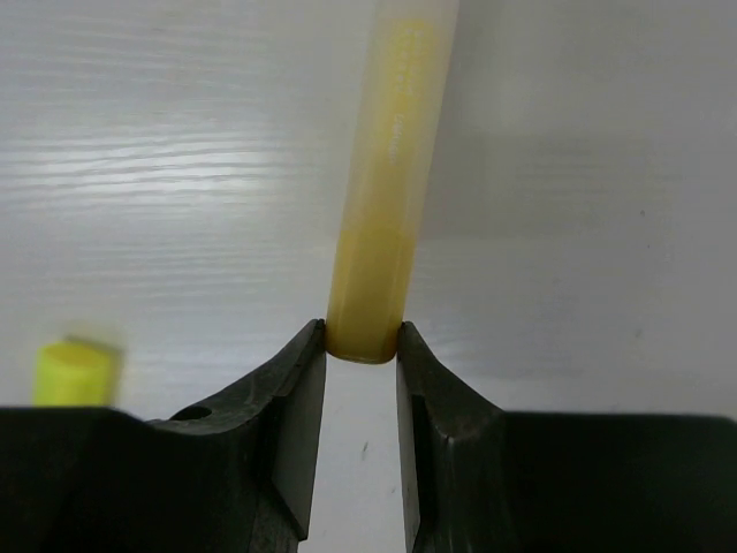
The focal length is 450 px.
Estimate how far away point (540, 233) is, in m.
0.19
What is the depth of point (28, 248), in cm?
17.9
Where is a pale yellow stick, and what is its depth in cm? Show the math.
Position in the image: (389, 173)
Endpoints: (351, 171), (427, 185)
Span in pixels = sqrt((427 - 351)**2 + (185 - 171)**2) = 77 px
Physical span ~ 2.2 cm
Depth = focal length * physical span / span in pixels = 450 * 2.2 / 77 = 12.9 cm
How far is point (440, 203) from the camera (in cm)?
18.1
